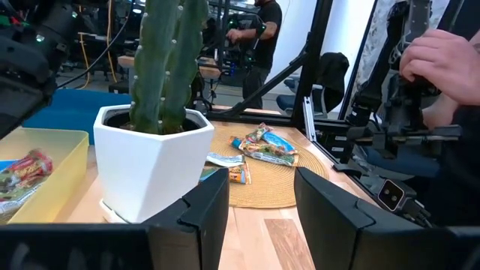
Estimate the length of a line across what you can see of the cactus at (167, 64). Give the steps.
True size: about 6.6 cm
Endpoints: (135, 59), (196, 70)
Apparent size = sqrt((196 - 135)^2 + (70 - 59)^2) = 62 px
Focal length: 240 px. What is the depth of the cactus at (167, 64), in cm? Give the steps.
Distance from the camera = focal length * true size / apparent size = 240 * 6.6 / 62 = 25.5 cm
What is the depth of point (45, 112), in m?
0.484
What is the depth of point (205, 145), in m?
0.307
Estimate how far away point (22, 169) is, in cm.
34.9
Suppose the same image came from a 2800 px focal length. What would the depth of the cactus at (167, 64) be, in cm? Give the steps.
Distance from the camera = focal length * true size / apparent size = 2800 * 6.6 / 62 = 298.1 cm
